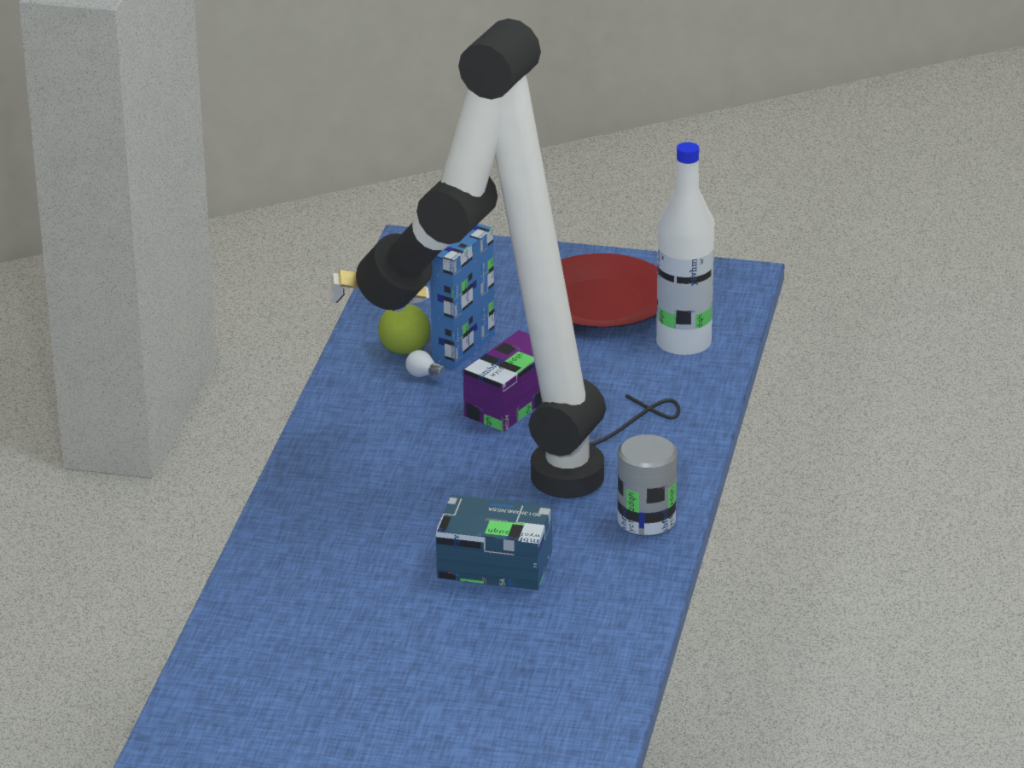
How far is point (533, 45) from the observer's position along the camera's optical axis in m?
4.083

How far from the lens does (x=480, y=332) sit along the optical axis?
462.7 cm

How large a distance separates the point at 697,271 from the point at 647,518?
463 mm

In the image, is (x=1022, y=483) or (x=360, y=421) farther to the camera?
(x=1022, y=483)

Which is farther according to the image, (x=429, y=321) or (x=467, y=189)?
(x=429, y=321)

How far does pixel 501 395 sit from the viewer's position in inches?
174.34

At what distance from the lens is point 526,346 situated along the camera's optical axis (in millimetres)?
4497

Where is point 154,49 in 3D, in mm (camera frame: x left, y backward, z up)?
(615, -5792, 576)

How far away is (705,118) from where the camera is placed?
7.222 metres

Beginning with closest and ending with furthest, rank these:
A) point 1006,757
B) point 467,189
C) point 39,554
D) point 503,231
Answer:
point 467,189
point 1006,757
point 39,554
point 503,231

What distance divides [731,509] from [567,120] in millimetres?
1418

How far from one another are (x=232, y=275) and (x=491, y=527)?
102.88 inches

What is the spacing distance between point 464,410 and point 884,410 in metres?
1.895

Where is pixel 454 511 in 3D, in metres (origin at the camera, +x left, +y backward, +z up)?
(0.071, -4.172, -0.158)

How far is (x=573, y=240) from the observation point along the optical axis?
6777 mm

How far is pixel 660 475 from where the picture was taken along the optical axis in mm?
4198

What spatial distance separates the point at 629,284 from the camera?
477.3 centimetres
